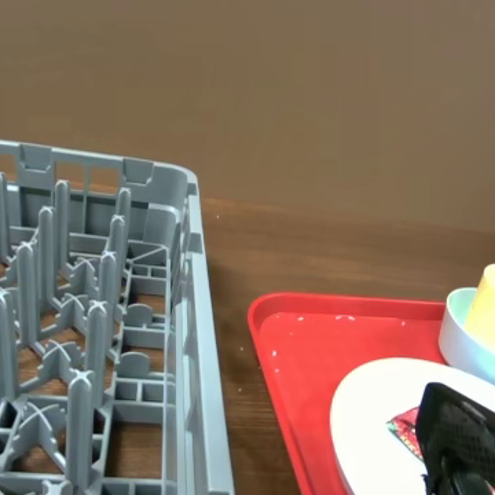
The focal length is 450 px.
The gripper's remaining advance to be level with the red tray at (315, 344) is 0.240 m.
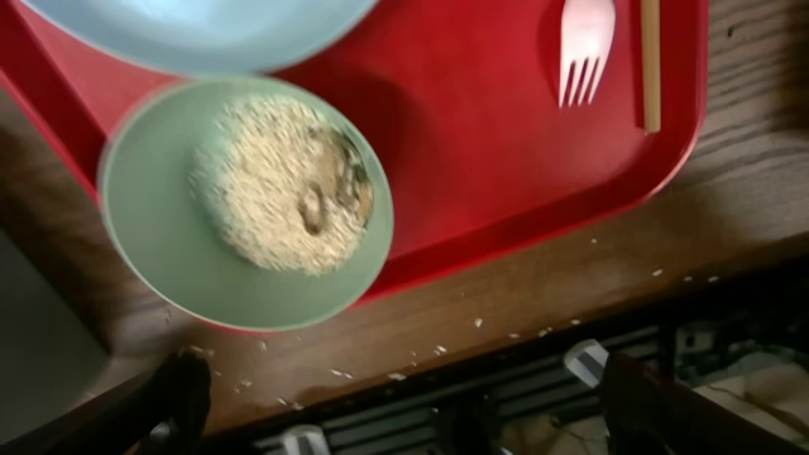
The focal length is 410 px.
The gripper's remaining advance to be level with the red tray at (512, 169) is 0.148 m.
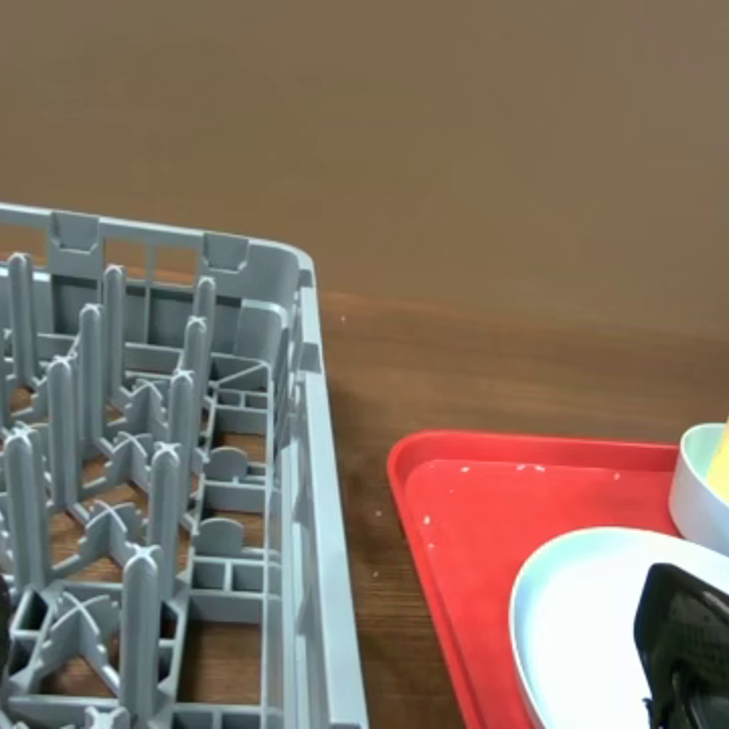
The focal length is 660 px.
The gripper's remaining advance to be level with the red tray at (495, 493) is 0.254 m.
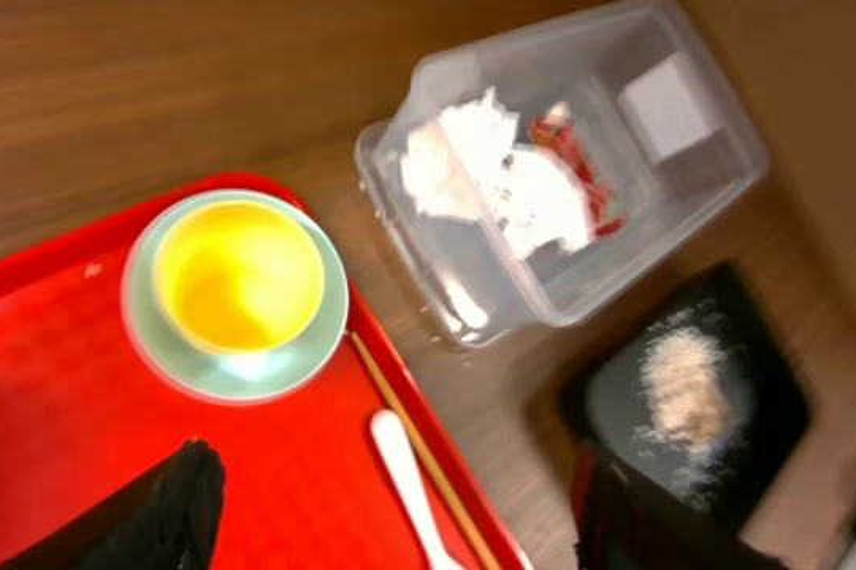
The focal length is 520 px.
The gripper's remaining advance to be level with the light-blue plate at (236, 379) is 0.146 m.
